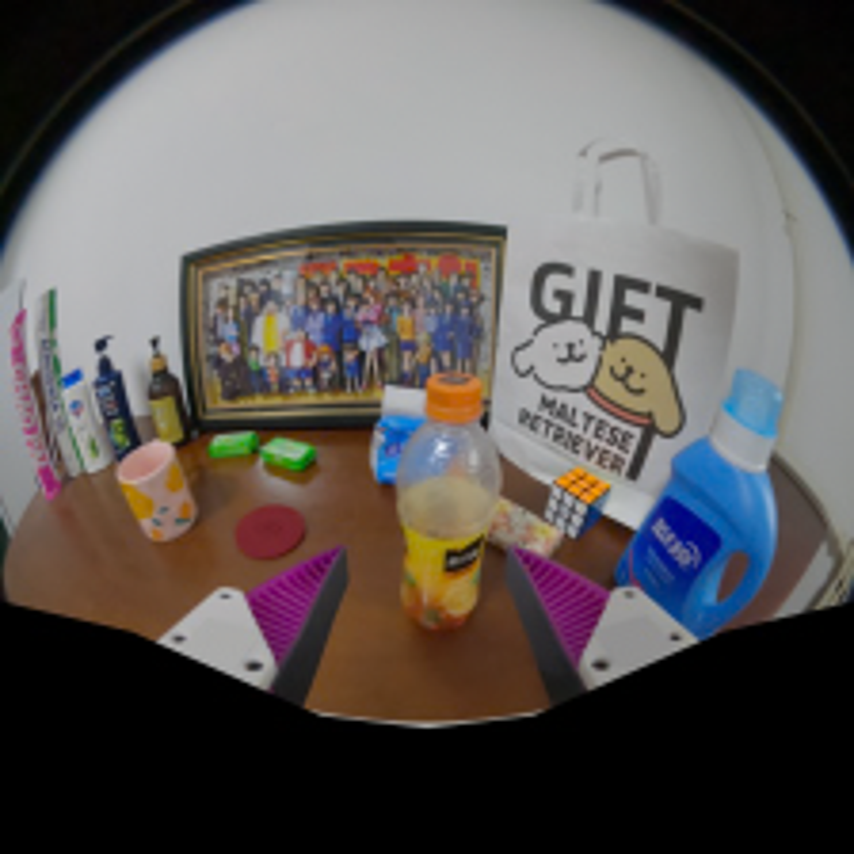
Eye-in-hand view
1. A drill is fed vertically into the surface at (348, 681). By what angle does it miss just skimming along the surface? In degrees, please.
90
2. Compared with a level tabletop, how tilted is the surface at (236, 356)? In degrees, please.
81
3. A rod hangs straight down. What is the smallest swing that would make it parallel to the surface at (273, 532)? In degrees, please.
89
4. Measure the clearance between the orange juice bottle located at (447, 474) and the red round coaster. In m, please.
0.148
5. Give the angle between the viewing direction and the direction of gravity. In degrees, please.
63
